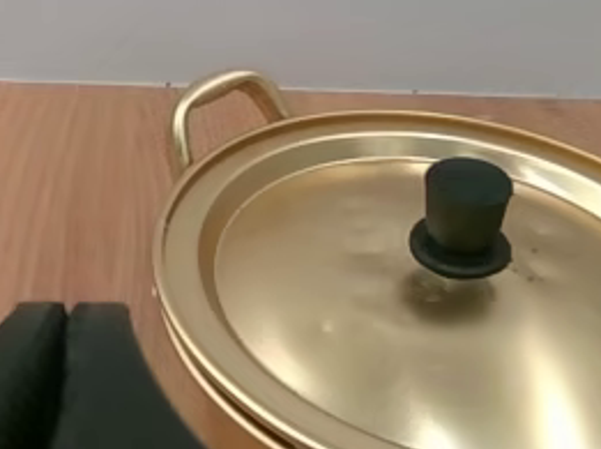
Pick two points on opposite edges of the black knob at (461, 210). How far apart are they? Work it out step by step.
Real span ≈ 3.2 cm
Endpoints: (459, 277), (463, 158)
Span in the image = √((463 - 459)² + (277 - 158)²) = 119 px
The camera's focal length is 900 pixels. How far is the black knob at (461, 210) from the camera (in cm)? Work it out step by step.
Depth = focal length · real span / span in the image = 900 · 3.2 / 119 = 24.2 cm
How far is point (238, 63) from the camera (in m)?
0.496
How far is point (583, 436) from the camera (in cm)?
19.8
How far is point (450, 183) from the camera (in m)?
0.239
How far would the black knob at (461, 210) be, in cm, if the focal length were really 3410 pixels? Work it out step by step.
Depth = focal length · real span / span in the image = 3410 · 3.2 / 119 = 91.7 cm
